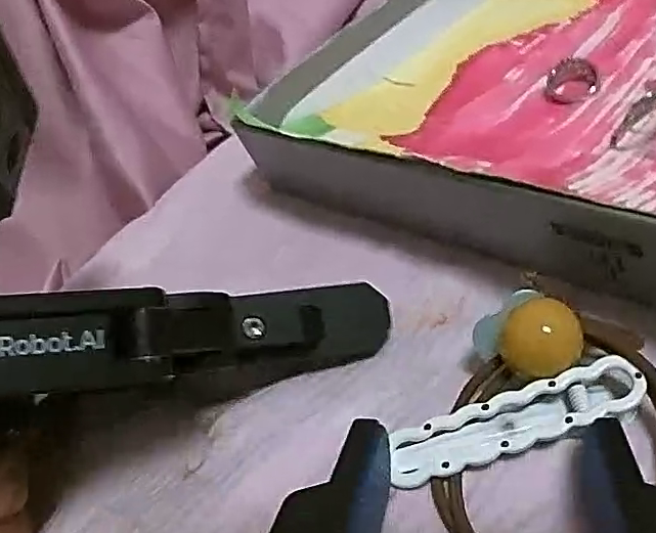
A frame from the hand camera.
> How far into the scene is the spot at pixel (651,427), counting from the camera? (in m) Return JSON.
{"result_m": 0.111}
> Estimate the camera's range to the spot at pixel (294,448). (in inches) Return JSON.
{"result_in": 5.7}
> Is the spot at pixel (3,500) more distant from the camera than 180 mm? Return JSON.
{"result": false}
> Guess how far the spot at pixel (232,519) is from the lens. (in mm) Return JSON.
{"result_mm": 132}
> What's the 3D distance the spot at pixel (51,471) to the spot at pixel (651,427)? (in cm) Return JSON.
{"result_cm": 16.5}
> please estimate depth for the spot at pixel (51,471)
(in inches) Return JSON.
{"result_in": 6.8}
